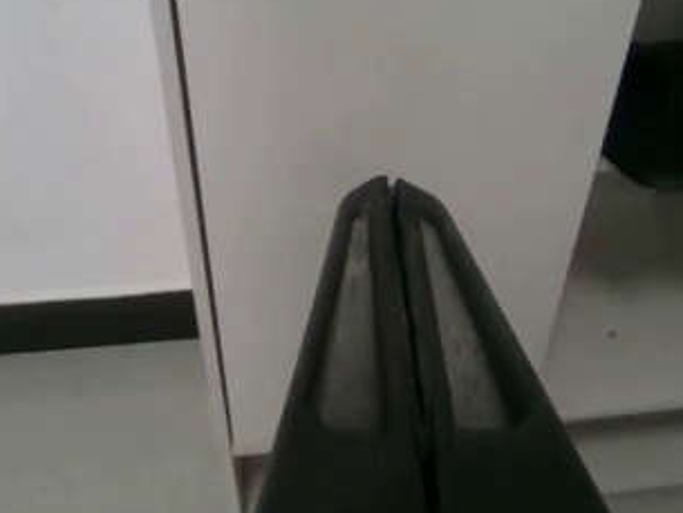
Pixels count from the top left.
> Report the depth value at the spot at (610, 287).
Approximately 76.4 cm
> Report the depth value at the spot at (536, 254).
Approximately 50.7 cm
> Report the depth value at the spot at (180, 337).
Approximately 87.9 cm
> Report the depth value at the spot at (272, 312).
Approximately 49.2 cm
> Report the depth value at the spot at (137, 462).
Approximately 77.1 cm
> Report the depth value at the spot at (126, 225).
Approximately 78.5 cm
